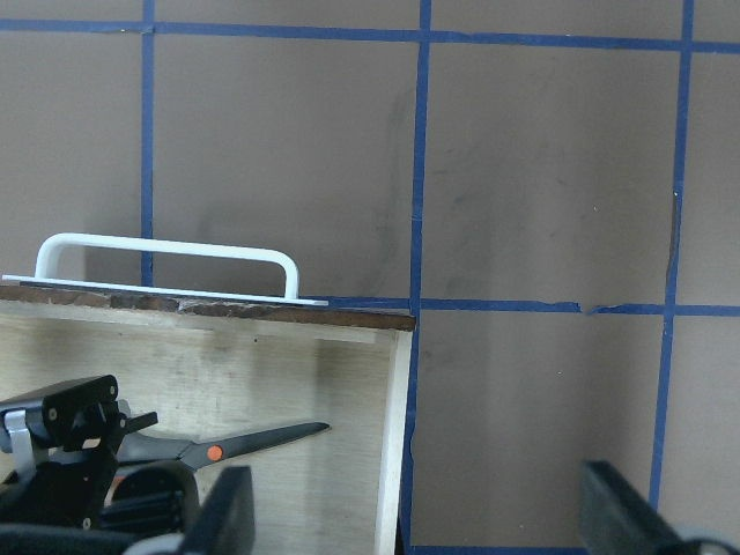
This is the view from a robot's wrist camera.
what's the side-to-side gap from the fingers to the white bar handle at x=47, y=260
Left 0.222 m
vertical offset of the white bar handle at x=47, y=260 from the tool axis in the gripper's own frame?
Up 0.052 m
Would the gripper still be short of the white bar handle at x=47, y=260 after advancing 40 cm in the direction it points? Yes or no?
No
